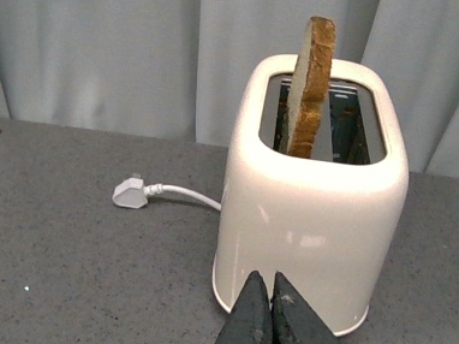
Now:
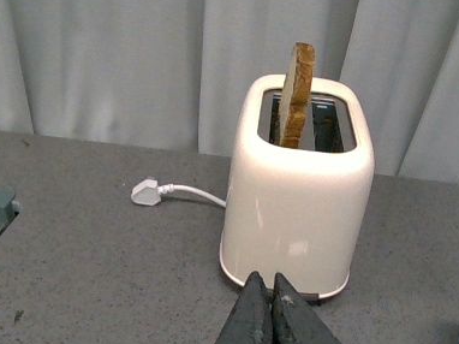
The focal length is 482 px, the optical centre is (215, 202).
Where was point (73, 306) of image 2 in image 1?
[33, 340]
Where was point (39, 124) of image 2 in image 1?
[15, 106]
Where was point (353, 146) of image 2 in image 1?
[382, 153]
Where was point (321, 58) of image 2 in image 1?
[340, 34]
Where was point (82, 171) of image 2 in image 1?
[60, 164]
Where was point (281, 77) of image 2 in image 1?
[292, 58]
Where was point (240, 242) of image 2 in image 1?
[236, 268]
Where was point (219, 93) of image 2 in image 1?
[218, 74]
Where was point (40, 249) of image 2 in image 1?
[1, 263]
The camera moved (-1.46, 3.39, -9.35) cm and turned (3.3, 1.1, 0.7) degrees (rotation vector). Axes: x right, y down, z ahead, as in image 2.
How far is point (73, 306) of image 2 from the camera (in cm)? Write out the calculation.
In image 1: (33, 340)
Lens distortion: small
Without the rotation = (33, 340) rotated by (-3.3, -1.1, -0.7) degrees = (21, 374)
Parallax in y = 374 − 306 = 68 px
Pixels from centre = 374 − 202 = 172 px
Depth = (focal length × move down − pixels from centre × move ahead) ÷ parallax = (482 × 3.39 − 172 × (-9.35)) ÷ 68 = (1633.98 − (-1608.2)) ÷ 68 = 3242.18 ÷ 68 = 47.7 cm
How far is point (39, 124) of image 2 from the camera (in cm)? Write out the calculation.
In image 1: (15, 106)
Lens distortion: small
Without the rotation = (15, 106) rotated by (-3.3, -1.1, -0.7) degrees = (5, 136)
Parallax in x = 5 − 39 = -34 px
Pixels from centre = 5 − 215 = -210 px
Depth = (focal length × move right − pixels from centre × move ahead) ÷ parallax = (482 × (-1.46) − (-210) × (-9.35)) ÷ (-34) = (-703.72 − 1963.5) ÷ (-34) = -2667.22 ÷ (-34) = 78.4 cm
